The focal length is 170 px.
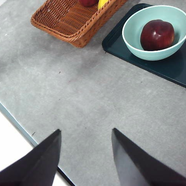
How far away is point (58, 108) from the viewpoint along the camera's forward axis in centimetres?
38.2

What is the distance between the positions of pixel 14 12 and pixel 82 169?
61.7 cm

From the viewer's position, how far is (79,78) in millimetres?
406

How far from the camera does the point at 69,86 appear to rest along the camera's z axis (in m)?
0.402

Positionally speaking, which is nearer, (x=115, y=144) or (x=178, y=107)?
(x=115, y=144)

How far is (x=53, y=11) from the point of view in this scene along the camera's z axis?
0.508 meters

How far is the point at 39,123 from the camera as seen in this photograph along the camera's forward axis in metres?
0.378

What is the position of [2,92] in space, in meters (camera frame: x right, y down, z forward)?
(-0.242, -0.003, 0.460)

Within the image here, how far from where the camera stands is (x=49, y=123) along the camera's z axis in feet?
1.219

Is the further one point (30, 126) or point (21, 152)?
point (30, 126)

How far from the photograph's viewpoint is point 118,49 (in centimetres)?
41.0

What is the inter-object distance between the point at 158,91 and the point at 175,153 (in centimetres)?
11.3

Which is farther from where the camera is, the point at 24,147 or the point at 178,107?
the point at 24,147

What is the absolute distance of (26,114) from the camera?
1.312 ft

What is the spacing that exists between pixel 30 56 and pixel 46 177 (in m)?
0.456

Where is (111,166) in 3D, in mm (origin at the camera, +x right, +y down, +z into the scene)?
(30, 124, 297)

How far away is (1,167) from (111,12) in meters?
0.441
